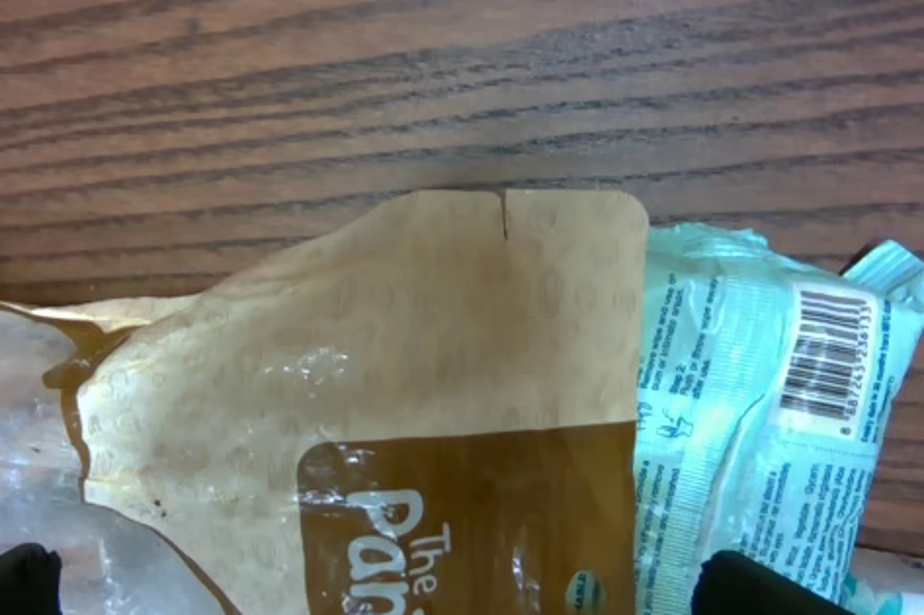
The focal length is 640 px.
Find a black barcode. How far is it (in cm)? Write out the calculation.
Location: (823, 371)
Opposite edges: (817, 415), (837, 296)
Apparent span = sqrt((837 - 817)^2 + (415 - 296)^2) = 121 px
Real span ≈ 2.3 cm
Depth = focal length * real span / apparent span = 640 * 2.3 / 121 = 12.2 cm
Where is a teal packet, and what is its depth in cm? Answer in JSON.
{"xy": [780, 340], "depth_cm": 12.1}
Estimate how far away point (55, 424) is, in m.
0.127
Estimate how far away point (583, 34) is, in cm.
14.0
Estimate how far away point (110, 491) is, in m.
0.127
